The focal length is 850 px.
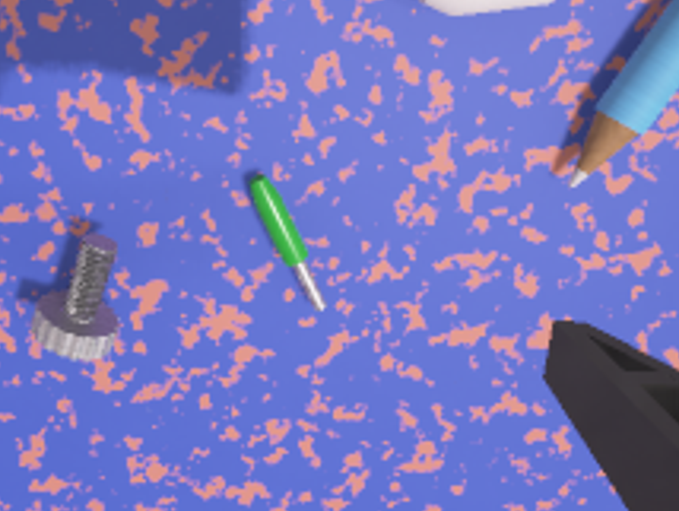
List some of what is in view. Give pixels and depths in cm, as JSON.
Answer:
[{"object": "bolt", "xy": [80, 312], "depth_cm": 22.6}, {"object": "plug", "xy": [283, 236], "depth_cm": 23.8}]

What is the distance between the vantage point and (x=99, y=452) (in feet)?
0.88

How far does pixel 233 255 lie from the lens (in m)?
0.25

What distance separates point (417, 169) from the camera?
245 mm

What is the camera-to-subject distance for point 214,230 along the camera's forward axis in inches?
9.50

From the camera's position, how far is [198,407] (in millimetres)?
266
